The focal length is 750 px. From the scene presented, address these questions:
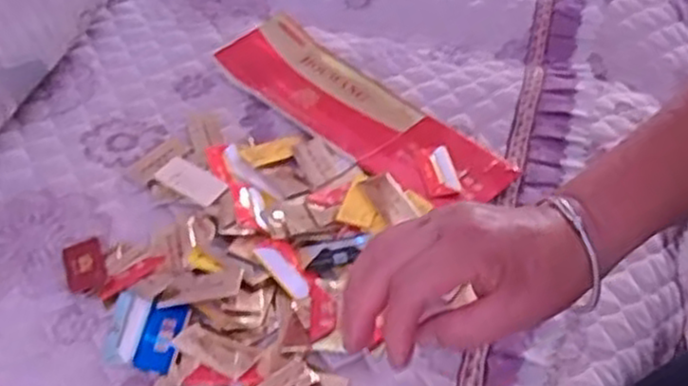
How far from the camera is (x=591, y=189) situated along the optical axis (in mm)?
398

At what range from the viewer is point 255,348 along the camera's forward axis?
474mm

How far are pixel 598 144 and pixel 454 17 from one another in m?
0.216

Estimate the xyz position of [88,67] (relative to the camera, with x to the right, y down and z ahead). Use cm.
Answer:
(-22.0, -10.6, 68.9)

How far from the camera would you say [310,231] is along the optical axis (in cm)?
53.7

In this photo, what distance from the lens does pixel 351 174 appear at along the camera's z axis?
0.586 m

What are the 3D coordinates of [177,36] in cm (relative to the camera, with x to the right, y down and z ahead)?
(-15.1, -14.2, 72.9)

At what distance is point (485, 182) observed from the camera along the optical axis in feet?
1.890

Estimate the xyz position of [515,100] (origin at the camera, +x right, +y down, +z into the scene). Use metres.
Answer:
(0.149, -0.079, 0.654)

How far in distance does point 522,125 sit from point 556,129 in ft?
0.093

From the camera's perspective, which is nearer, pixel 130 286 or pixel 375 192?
pixel 130 286

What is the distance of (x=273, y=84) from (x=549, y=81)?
24.3 cm

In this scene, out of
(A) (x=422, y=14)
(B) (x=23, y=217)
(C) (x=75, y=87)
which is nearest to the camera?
(B) (x=23, y=217)

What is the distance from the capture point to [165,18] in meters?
0.755

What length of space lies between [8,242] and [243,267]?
172 millimetres

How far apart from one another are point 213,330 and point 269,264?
0.060 metres

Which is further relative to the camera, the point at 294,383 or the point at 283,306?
the point at 283,306

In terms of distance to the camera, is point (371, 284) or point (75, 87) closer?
point (371, 284)

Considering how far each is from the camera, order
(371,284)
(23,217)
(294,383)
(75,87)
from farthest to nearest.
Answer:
(75,87) → (23,217) → (294,383) → (371,284)

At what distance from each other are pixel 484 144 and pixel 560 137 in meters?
0.064

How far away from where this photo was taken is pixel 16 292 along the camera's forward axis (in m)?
0.510

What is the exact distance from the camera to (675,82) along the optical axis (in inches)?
28.75

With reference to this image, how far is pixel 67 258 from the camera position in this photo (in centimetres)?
52.8
